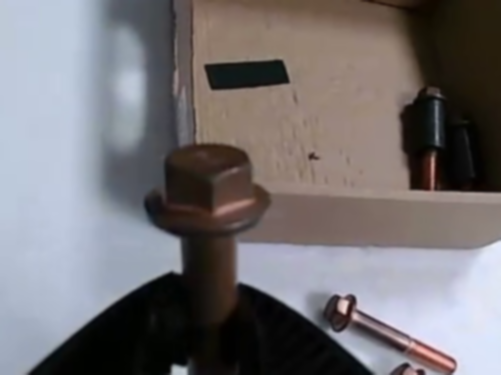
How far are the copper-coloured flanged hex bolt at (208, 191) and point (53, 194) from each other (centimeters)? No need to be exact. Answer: 24 cm
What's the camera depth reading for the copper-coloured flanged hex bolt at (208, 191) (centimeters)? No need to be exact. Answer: 10 cm
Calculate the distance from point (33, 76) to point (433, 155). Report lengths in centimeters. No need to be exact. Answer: 23 cm
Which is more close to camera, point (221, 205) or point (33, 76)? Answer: point (221, 205)
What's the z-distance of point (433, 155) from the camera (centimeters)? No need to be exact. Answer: 38 cm
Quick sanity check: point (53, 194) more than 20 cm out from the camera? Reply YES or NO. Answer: YES
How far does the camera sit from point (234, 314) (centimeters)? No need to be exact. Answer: 11 cm
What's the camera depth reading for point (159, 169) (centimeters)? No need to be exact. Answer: 34 cm
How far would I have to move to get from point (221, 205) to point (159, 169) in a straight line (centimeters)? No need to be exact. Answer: 24 cm
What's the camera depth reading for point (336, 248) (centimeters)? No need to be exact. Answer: 35 cm
